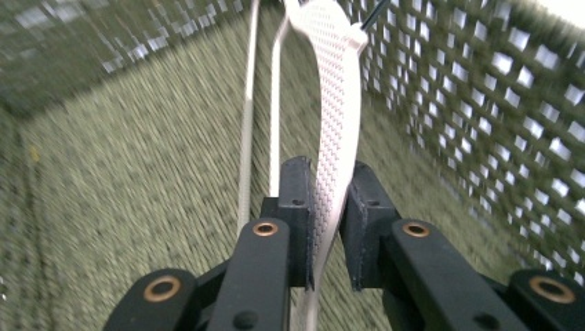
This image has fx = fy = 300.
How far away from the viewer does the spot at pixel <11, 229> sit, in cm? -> 18.3 cm
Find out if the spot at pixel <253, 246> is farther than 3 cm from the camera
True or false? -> true
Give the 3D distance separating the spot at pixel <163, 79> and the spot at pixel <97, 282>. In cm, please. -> 16.7 cm
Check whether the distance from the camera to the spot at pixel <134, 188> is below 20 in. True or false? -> true
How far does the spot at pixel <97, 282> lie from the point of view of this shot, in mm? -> 188 mm
